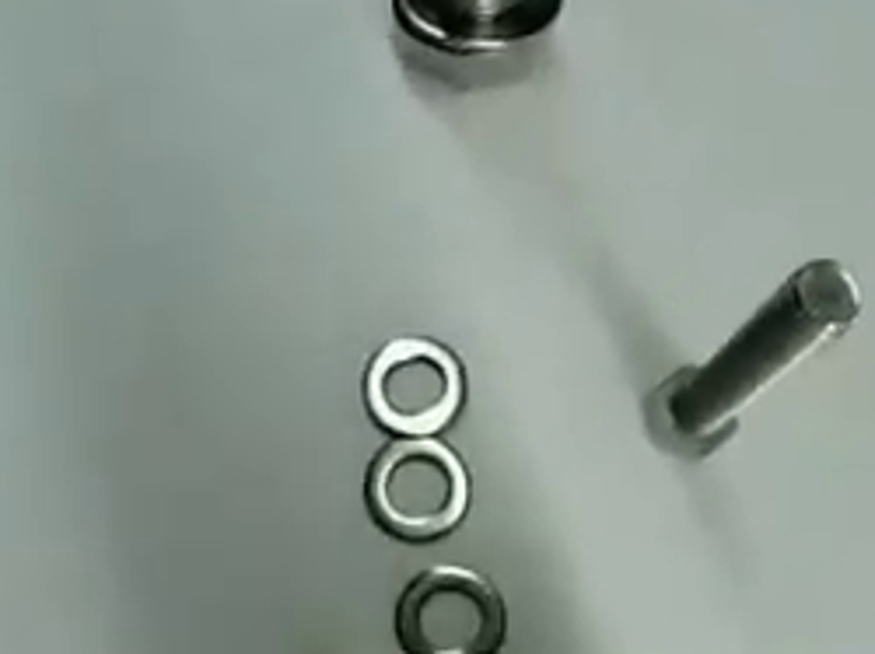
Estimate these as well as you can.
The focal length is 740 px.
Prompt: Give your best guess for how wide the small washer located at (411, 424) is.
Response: About 18 mm

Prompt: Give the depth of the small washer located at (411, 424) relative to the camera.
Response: About 137 mm

